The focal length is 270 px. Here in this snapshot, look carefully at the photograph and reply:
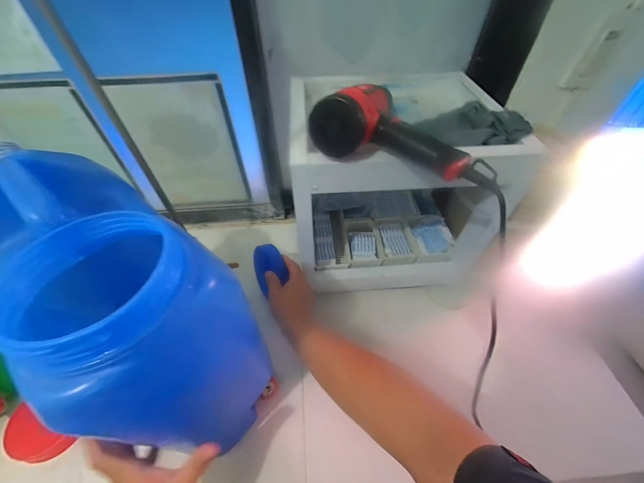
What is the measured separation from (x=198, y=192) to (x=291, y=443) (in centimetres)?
59.7

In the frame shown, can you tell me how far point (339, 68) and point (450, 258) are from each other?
469 mm

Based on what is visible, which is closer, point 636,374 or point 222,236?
point 222,236

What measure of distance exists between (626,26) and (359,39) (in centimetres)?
45.2

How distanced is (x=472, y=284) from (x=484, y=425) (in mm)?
302

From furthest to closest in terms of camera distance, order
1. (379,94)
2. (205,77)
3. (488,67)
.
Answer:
(488,67) > (205,77) > (379,94)

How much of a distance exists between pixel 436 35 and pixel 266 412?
77.5cm

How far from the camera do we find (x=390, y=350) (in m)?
0.558

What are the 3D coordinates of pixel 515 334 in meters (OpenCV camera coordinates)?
(0.542, 0.263, 0.766)

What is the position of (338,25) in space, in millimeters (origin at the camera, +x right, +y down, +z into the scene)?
(33, -424, 539)

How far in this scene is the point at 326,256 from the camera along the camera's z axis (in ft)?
1.959

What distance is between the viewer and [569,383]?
0.549 m

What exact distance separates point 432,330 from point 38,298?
0.601 m

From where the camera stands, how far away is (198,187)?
70.5cm

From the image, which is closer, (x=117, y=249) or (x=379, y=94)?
(x=117, y=249)

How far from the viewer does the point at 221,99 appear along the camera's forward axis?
1.806 ft

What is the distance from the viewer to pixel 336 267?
0.587 metres

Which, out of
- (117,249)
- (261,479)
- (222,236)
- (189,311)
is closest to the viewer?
(189,311)

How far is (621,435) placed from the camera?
477 mm

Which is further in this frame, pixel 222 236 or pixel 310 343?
pixel 222 236

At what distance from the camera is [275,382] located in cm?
47.9

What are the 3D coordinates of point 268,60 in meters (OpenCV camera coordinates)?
(-0.106, -0.358, 0.543)

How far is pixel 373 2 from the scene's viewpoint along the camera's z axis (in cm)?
50.9
